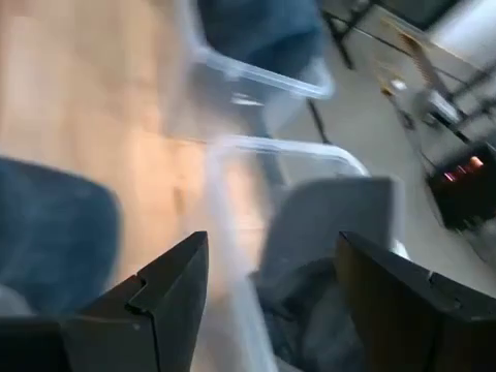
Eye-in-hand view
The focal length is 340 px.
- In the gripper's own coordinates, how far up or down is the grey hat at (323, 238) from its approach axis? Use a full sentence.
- The up/down move of the end effector in its own frame that lines it up with the grey hat at (323, 238) is 10.7 cm down.
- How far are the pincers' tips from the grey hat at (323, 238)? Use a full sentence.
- Measured at the fingertips, my distance to the grey hat at (323, 238) is 23.0 cm.
